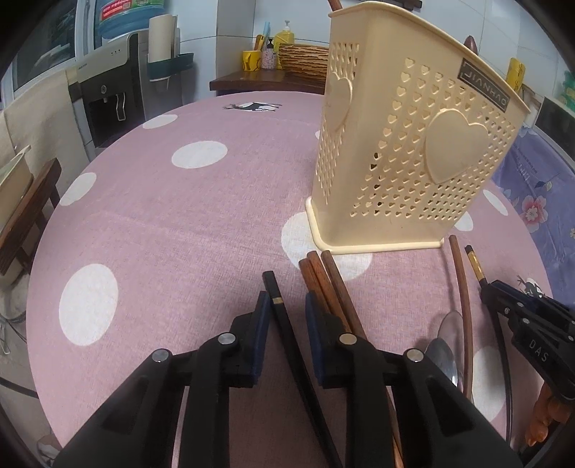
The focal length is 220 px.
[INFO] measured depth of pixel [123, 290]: 0.121 m.
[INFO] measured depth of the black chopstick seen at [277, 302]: 0.127 m.
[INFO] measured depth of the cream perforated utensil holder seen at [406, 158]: 0.099 m.
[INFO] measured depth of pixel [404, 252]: 0.167 m.
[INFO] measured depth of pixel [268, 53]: 0.713 m.
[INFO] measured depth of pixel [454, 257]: 0.146 m.
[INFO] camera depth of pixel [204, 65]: 0.585 m.
